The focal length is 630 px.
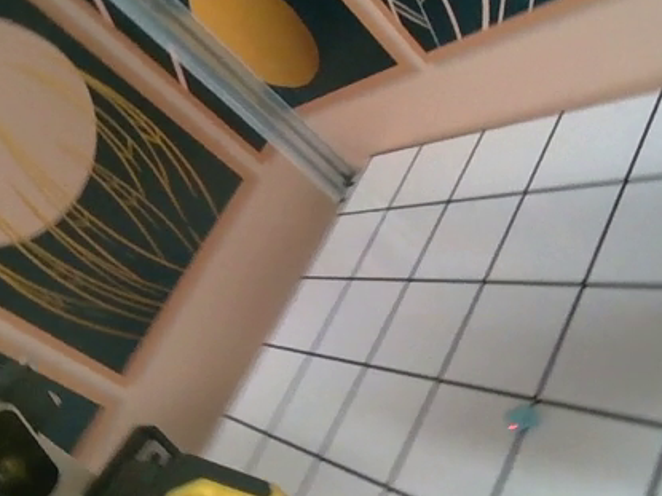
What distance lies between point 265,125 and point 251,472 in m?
0.47

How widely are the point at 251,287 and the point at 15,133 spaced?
0.34 meters

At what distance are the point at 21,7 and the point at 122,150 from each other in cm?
18.6

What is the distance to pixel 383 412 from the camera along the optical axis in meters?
0.56

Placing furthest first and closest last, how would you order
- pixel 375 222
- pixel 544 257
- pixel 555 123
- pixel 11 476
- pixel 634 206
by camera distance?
pixel 375 222 → pixel 555 123 → pixel 544 257 → pixel 634 206 → pixel 11 476

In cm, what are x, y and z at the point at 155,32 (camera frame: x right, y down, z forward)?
(-21.8, -26.6, 80.4)

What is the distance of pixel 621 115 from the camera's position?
57.4 cm

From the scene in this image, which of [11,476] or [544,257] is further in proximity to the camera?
[544,257]

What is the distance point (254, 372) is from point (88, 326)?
0.677ft

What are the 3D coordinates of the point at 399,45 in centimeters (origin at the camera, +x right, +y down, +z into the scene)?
(7.1, -21.0, 68.0)

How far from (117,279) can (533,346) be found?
507 mm

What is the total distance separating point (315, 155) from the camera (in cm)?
91.6

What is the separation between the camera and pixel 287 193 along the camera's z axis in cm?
91.0

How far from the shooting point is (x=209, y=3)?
0.77 metres

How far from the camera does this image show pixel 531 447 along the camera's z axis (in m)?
0.43

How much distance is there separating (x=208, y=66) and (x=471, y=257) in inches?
17.46

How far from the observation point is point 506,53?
2.033 ft

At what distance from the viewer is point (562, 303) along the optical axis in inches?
19.32

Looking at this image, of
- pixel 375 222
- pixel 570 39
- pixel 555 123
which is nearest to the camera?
pixel 570 39

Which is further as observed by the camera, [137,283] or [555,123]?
[137,283]

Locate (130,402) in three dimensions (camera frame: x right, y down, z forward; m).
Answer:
(-0.249, 0.192, 0.761)

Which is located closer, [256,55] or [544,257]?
[544,257]

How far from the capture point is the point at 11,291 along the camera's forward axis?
69.9 centimetres
